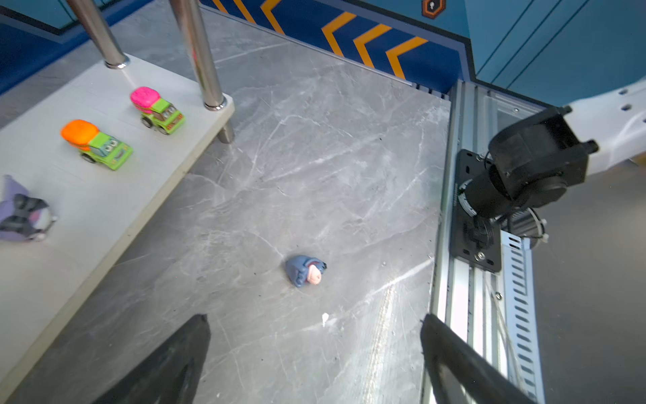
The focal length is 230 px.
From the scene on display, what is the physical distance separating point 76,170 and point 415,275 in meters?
0.420

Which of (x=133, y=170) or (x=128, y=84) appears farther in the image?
(x=128, y=84)

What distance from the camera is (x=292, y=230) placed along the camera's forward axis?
1.033 ft

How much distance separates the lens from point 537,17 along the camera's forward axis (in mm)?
408

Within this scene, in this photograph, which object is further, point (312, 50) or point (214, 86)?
point (312, 50)

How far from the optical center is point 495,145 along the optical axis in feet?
0.920

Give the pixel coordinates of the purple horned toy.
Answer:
(24,212)

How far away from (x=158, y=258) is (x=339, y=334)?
0.772ft

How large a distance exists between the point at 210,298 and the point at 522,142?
397 millimetres

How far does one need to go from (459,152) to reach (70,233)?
1.803 ft

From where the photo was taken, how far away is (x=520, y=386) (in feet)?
0.869

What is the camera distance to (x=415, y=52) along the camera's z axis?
1.711 feet

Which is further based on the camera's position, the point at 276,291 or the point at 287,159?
the point at 287,159

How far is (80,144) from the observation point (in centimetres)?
22.7

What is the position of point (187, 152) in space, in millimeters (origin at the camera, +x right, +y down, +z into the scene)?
(-155, -52, 273)

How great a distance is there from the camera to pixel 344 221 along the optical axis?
33.1cm

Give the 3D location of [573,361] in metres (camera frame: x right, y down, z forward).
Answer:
(0.324, 0.193, 0.285)

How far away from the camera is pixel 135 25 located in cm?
47.4
